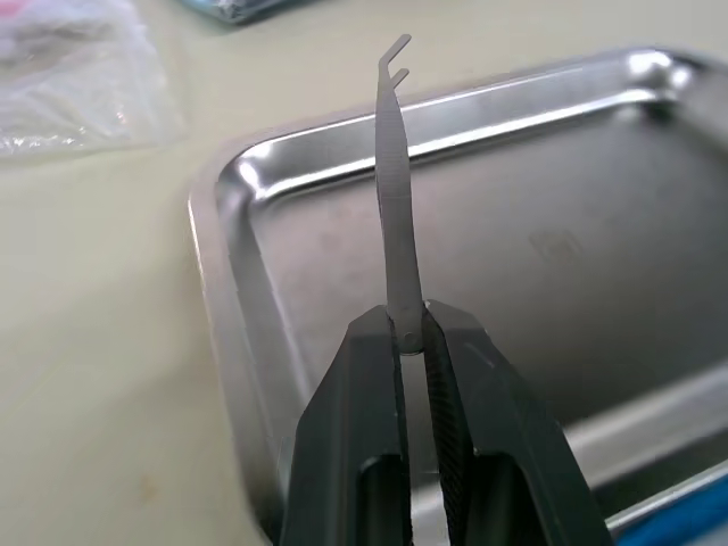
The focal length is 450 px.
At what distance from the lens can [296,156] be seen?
236 mm

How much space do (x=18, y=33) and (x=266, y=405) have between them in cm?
36.9

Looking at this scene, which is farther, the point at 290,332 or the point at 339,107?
the point at 339,107

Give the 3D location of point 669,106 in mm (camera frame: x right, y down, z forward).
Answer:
(188, -102, 271)

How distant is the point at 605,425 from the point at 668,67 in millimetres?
240

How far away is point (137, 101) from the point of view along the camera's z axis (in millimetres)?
303

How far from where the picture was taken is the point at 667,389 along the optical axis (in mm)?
157

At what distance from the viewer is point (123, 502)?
0.452 feet

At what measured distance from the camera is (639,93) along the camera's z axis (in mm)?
278

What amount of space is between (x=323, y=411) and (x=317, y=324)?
122 millimetres

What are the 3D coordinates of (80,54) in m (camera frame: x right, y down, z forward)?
(-0.216, -0.166, 0.334)

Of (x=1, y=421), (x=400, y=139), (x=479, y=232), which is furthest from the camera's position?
(x=479, y=232)

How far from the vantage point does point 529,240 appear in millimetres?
212

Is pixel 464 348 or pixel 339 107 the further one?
pixel 339 107

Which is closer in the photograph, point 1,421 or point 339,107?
point 1,421

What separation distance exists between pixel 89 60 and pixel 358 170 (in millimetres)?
247

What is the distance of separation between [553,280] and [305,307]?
0.109 metres

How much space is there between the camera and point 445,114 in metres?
0.255

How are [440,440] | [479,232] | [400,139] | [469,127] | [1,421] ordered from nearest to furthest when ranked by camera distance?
1. [440,440]
2. [400,139]
3. [1,421]
4. [479,232]
5. [469,127]

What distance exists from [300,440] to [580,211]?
0.677 feet

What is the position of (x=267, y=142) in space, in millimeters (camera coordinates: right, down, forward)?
(-50, -67, 231)

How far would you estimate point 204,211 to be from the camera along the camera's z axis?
8.05 inches

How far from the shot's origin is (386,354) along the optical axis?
0.243ft
